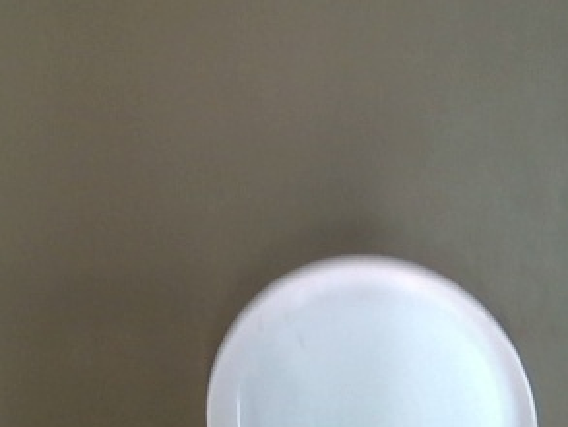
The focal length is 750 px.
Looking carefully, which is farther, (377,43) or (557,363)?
(377,43)

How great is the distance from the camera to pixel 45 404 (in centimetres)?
48.8

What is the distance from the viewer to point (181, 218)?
481 mm

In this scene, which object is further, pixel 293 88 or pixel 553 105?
pixel 293 88

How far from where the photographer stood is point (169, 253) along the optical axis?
0.480 meters

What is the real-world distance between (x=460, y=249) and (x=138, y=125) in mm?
219

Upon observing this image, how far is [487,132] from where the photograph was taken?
1.474ft

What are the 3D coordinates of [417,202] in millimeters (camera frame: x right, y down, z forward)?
(78, -6, 453)

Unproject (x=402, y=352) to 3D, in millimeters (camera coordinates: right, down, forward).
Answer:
(68, 81, 440)

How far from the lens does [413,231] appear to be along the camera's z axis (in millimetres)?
452

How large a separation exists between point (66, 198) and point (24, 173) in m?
0.038

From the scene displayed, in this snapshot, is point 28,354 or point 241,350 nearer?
point 241,350

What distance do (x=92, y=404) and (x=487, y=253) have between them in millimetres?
266

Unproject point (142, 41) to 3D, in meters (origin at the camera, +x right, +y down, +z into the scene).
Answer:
(-0.095, -0.114, 0.497)

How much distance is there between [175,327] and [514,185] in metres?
0.222

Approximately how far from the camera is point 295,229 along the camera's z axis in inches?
18.35

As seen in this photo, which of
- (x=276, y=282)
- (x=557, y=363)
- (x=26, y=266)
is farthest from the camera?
(x=26, y=266)

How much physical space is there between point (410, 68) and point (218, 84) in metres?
0.120

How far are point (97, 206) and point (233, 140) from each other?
0.102 m

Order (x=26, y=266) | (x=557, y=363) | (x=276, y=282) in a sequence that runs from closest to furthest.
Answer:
(x=557, y=363)
(x=276, y=282)
(x=26, y=266)

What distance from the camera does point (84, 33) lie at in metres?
0.506

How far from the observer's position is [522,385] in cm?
41.6

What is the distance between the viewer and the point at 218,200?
477 mm
